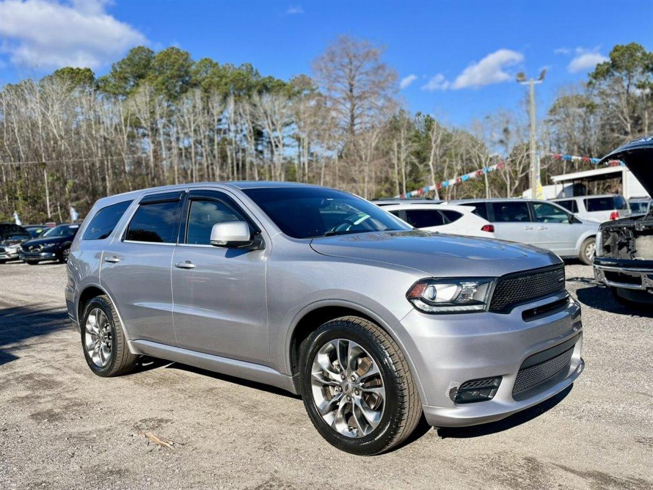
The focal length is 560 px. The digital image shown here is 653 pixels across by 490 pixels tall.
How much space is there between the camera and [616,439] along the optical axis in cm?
360

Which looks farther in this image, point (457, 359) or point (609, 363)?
point (609, 363)

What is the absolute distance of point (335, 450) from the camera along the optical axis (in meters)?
3.56

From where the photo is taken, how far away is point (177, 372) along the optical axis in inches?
220

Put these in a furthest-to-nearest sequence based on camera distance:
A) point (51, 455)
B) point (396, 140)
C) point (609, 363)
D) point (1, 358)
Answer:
point (396, 140) > point (1, 358) > point (609, 363) > point (51, 455)

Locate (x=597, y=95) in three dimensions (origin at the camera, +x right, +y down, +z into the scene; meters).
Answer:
(29.51, -16.25, 60.38)

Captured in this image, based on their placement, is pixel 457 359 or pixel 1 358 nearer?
pixel 457 359

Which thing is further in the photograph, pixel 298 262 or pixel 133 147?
pixel 133 147

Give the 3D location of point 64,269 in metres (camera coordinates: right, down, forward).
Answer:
(-9.22, 0.85, 19.55)

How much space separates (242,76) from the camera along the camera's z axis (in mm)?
69062

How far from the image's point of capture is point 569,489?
2963 mm

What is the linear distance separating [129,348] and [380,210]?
2.67 metres

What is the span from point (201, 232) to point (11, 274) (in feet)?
55.6

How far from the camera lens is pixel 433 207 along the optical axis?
1174 cm

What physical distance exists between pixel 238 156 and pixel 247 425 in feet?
229

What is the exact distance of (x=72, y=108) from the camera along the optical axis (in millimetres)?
60125

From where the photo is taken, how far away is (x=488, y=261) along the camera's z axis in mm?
3352

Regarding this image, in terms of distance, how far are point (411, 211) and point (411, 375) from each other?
8578 millimetres

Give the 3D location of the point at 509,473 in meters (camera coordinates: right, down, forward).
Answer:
(1.04, 1.30, 3.17)

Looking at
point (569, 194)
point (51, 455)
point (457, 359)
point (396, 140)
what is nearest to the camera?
point (457, 359)

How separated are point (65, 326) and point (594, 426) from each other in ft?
23.7

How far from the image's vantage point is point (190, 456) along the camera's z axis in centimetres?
356

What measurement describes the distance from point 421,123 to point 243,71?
23.2 metres
